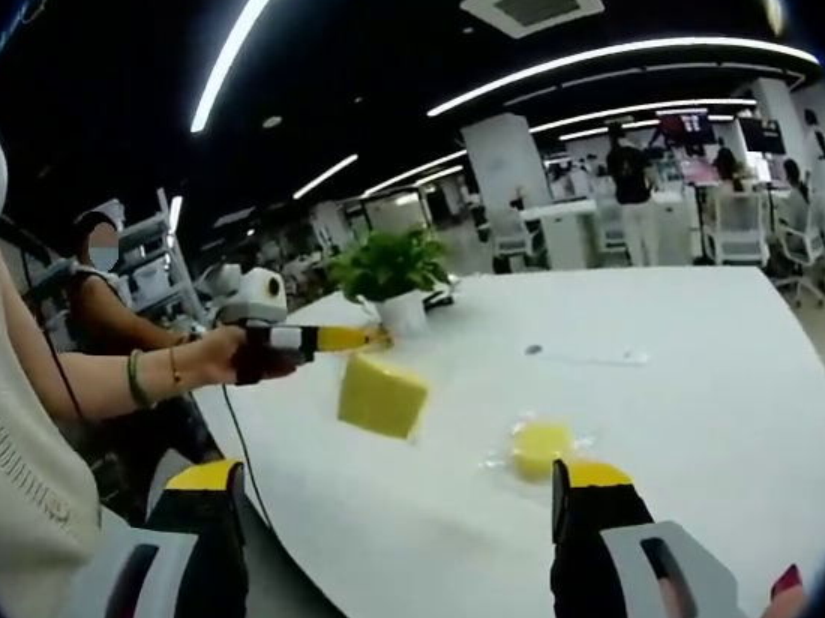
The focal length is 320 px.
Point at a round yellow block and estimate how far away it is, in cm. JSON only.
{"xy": [539, 443], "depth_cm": 36.2}
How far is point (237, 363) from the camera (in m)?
0.339
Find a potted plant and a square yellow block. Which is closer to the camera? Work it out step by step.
Potted plant: pixel (392, 267), depth ≈ 90.4 cm
Square yellow block: pixel (383, 398), depth ≈ 31.6 cm
Compare the depths: 31.6 < 90.4
Closer to the camera: square yellow block
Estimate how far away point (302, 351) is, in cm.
32.3
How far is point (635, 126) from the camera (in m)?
3.860
